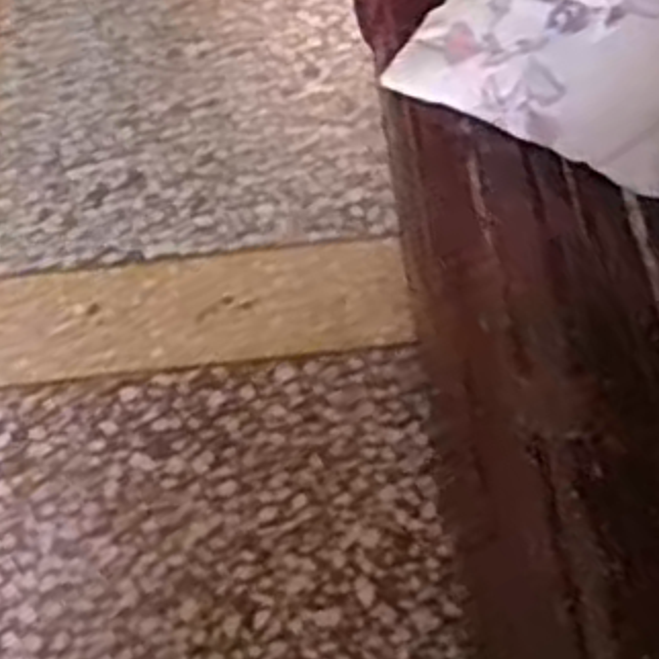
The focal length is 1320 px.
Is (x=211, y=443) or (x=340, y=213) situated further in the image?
(x=340, y=213)

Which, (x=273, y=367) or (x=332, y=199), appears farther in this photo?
(x=332, y=199)

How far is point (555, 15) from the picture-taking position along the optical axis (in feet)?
3.366

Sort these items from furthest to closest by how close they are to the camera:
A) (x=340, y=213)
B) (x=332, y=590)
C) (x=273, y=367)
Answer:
1. (x=340, y=213)
2. (x=273, y=367)
3. (x=332, y=590)

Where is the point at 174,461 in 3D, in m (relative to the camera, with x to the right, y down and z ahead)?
(-0.144, 0.123, 1.249)

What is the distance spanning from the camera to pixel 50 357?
4.382 feet

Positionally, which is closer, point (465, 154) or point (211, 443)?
point (465, 154)

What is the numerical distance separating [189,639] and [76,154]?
1.970 ft

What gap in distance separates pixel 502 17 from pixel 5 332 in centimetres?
61.3

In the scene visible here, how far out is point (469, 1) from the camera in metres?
1.071

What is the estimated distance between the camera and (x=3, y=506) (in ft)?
4.020

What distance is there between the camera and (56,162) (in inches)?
58.69

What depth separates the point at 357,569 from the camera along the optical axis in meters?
1.194

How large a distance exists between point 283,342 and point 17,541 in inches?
13.10

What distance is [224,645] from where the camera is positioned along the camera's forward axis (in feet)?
3.776

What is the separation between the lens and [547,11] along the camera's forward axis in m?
1.029

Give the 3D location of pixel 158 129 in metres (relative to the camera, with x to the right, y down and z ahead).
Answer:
(-0.196, -0.229, 1.513)

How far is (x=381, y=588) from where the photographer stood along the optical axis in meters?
1.185

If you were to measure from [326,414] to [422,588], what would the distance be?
0.641 ft

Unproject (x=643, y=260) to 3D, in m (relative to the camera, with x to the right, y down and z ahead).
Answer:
(0.262, -0.057, 1.093)

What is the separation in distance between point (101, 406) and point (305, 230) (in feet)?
1.018

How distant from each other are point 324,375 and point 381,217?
0.725 feet

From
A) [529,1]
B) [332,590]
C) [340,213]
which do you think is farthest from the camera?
[340,213]
